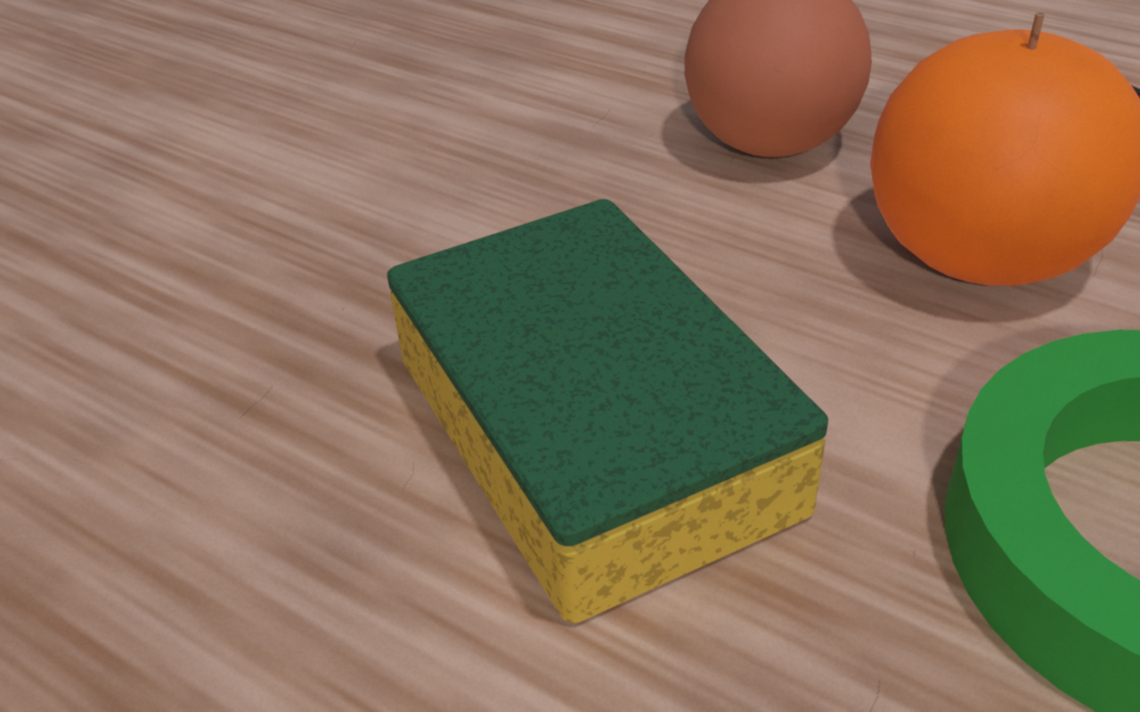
Q1. distance from camera to the sponge at (605, 404)? Tell me briefly.
A1. In camera coordinates, the sponge at (605, 404) has a depth of 277 mm.

Q2. distance from camera to the ball at (777, 71)? Tell me briefly.
A2. In camera coordinates, the ball at (777, 71) has a depth of 379 mm.

Q3. distance from camera to point (97, 54)? Tell me briefly.
A3. In camera coordinates, point (97, 54) has a depth of 514 mm.

